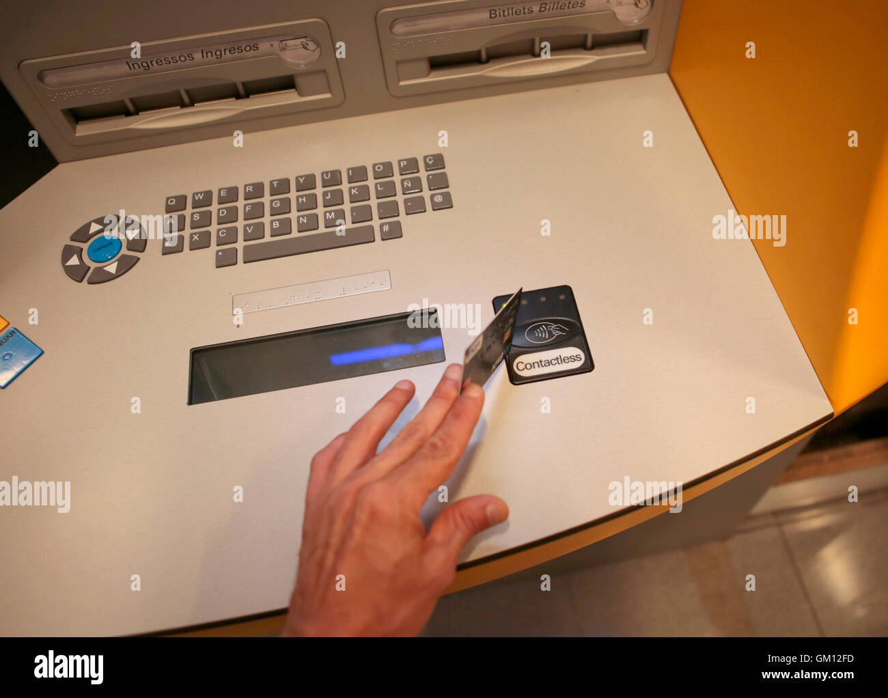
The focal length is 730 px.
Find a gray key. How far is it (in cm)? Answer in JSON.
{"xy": [307, 243], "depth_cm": 56.3}
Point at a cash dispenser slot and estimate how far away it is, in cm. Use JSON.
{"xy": [187, 80], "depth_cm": 57.8}
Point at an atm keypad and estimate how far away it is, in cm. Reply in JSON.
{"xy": [308, 209], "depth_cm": 57.8}
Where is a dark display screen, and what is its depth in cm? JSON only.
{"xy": [314, 356], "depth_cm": 52.7}
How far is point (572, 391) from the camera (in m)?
0.504
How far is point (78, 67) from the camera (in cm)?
56.1
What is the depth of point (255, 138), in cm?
62.0
